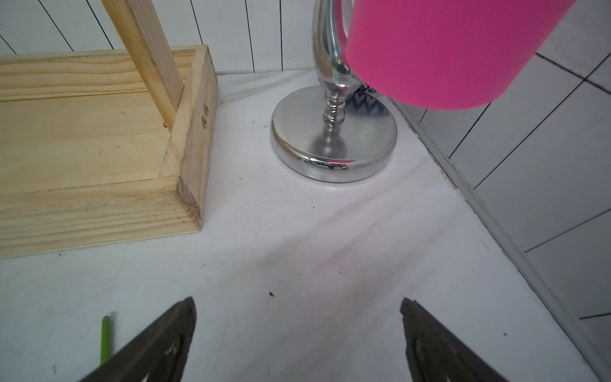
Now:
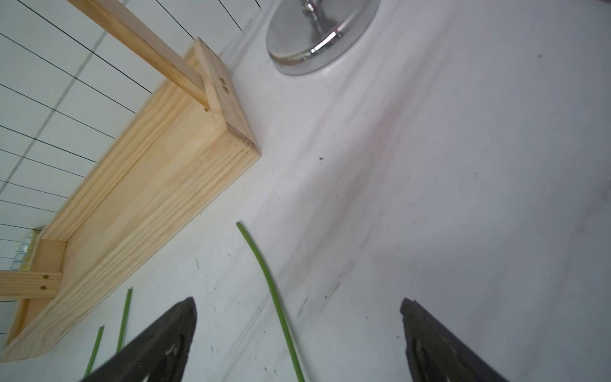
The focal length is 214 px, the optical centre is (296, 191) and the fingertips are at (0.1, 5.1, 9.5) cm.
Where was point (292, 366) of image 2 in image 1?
out of view
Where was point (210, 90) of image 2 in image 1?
[185, 115]
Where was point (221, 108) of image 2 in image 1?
[184, 151]
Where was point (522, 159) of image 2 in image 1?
out of view
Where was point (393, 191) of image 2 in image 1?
out of view
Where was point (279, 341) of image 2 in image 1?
out of view
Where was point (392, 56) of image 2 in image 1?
[384, 226]
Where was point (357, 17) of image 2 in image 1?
[366, 164]
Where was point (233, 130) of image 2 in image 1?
[182, 191]
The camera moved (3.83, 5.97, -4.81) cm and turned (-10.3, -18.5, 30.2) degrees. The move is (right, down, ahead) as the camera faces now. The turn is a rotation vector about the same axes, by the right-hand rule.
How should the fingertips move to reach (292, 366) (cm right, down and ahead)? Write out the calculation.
Match in image 1: out of view, so can't triangulate
Estimated depth ≈ 16.1 cm
Right of the camera ≈ -0.3 cm
Down from the camera ≈ 12.3 cm
Offset = (right, down, depth) - fingertips = (-0.3, 12.3, 16.1) - (0.1, 5.1, 9.5) = (-0.4, 7.2, 6.6) cm
Between the fingers? no
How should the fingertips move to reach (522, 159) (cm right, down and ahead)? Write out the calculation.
Match in image 1: out of view, so can't triangulate
Estimated depth ≈ 13.0 cm
Right of the camera ≈ 13.8 cm
Down from the camera ≈ -1.8 cm
Offset = (right, down, depth) - fingertips = (13.8, -1.8, 13.0) - (0.1, 5.1, 9.5) = (13.7, -6.9, 3.5) cm
Between the fingers? no
